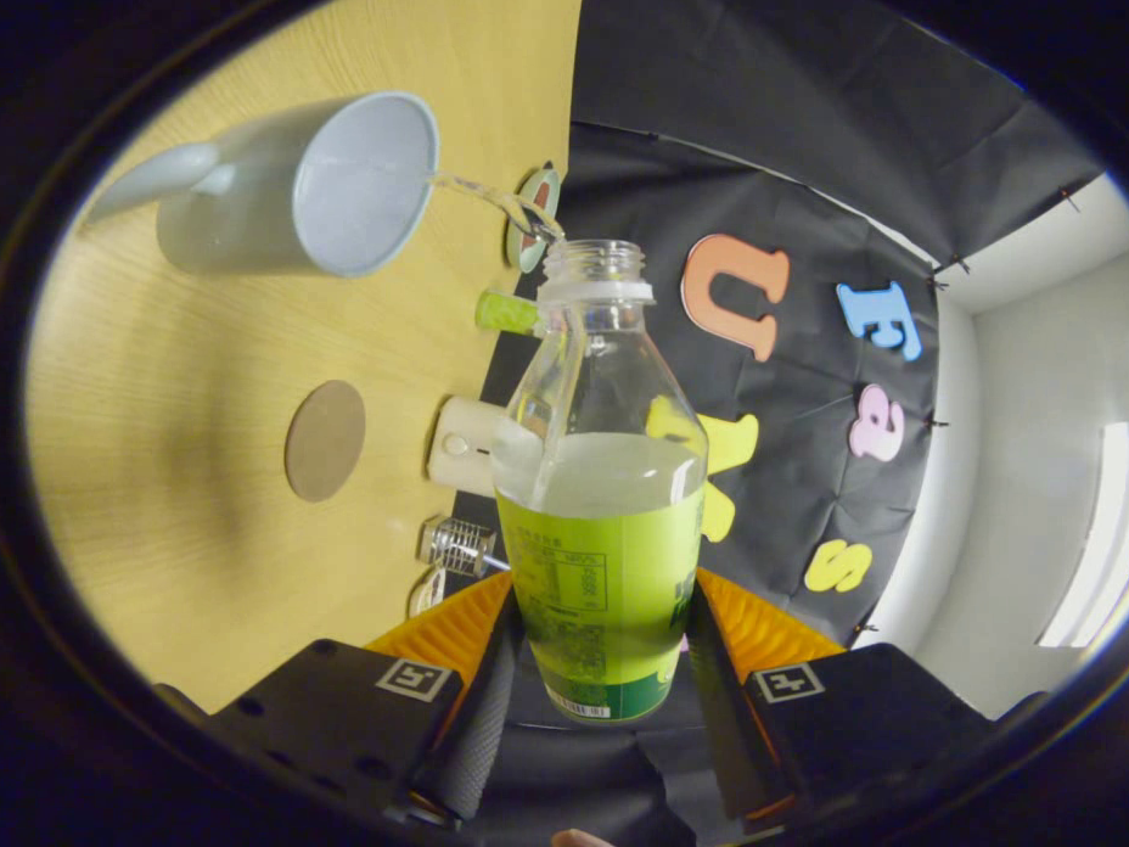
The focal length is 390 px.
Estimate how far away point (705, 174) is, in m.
0.823
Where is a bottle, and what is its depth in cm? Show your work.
Location: (602, 441)
Opposite edges: (494, 481), (703, 481)
Apparent size = 703 - 494 = 209 px
Actual size ≈ 5.4 cm
Depth = focal length × actual size / apparent size = 390 × 5.4 / 209 = 10.1 cm
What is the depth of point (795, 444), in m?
0.916
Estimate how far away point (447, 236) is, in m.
0.403
